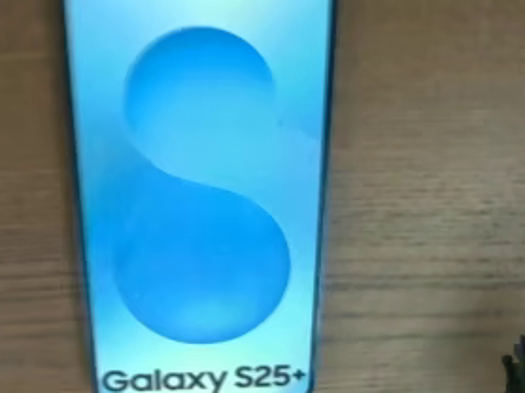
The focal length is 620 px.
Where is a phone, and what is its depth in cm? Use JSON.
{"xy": [197, 2], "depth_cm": 16.9}
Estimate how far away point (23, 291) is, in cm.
20.1
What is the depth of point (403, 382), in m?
0.225
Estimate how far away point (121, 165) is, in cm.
18.2
